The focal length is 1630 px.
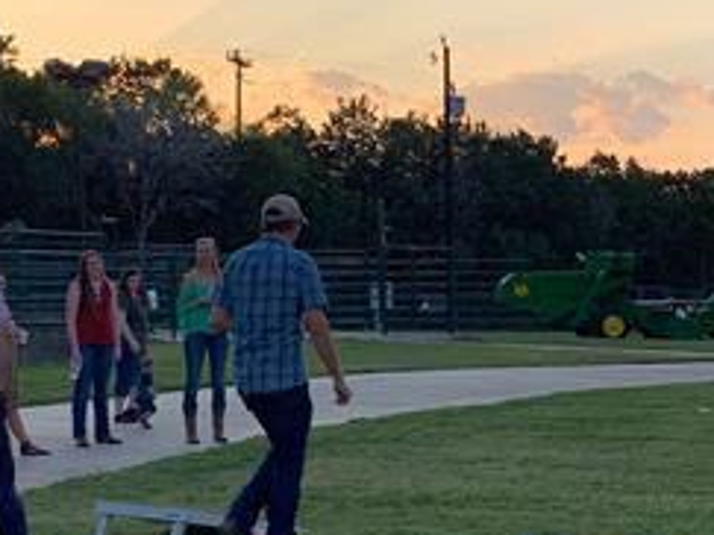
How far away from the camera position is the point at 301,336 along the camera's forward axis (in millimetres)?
7848

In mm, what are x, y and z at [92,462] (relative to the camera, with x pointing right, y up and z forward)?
(-2002, -1486, 12466)

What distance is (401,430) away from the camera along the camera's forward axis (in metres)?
14.4

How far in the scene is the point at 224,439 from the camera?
542 inches

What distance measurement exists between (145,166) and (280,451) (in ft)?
202

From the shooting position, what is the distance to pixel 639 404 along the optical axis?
17.2 metres

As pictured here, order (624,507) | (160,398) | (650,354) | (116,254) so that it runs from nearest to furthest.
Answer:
(624,507) < (160,398) < (650,354) < (116,254)

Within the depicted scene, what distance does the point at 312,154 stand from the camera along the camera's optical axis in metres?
76.5

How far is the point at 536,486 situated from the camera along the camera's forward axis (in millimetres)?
10646

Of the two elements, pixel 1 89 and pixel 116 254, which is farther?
pixel 1 89

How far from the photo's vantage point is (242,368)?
308 inches

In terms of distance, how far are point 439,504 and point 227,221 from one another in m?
60.5

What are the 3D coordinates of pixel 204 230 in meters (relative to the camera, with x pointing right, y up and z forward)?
(-6.53, 1.54, 71.08)

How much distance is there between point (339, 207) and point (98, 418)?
2226 inches

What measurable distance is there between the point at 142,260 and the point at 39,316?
7385 mm

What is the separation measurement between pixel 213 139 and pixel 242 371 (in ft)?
204

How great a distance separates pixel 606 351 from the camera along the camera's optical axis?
3067cm

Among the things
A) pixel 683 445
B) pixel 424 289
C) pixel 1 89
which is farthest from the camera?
pixel 1 89

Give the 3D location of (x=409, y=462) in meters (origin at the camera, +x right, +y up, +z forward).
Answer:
(0.39, -1.45, 12.03)

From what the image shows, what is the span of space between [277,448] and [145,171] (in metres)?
61.6

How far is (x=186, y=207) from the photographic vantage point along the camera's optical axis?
6950cm

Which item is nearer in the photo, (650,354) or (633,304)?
(650,354)

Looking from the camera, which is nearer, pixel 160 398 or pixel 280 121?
pixel 160 398
